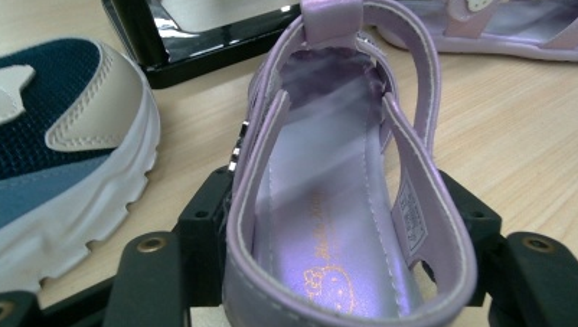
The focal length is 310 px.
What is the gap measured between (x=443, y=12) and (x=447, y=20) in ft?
0.09

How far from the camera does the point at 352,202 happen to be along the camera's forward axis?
0.11 metres

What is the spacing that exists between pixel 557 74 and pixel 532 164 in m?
0.09

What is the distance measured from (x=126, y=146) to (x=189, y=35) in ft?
0.36

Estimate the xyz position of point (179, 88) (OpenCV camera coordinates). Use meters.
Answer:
(-0.066, -0.045, 0.189)

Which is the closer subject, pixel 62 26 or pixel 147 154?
pixel 147 154

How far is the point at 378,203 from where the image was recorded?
0.357 feet

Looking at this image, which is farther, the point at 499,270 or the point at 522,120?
the point at 522,120

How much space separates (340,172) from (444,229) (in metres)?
0.06

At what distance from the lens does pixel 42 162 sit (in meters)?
0.10

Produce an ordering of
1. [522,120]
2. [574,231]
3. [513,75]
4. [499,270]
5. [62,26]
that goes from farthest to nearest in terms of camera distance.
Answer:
[62,26], [513,75], [522,120], [574,231], [499,270]

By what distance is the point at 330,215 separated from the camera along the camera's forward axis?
105 millimetres

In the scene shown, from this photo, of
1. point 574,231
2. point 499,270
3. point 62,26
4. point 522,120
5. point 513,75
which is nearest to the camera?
point 499,270

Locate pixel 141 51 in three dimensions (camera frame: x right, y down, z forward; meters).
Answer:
(-0.082, -0.063, 0.176)

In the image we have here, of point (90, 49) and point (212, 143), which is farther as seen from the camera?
point (212, 143)

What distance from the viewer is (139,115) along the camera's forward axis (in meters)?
0.13

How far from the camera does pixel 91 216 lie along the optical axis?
0.12m

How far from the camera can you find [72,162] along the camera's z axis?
0.361ft

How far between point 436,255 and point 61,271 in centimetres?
13.1

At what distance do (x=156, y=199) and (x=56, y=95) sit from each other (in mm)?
54

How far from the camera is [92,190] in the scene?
0.12 metres

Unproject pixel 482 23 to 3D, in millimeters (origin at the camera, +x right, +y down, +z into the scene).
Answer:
(114, -82, 181)

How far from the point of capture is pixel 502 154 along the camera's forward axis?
149 millimetres
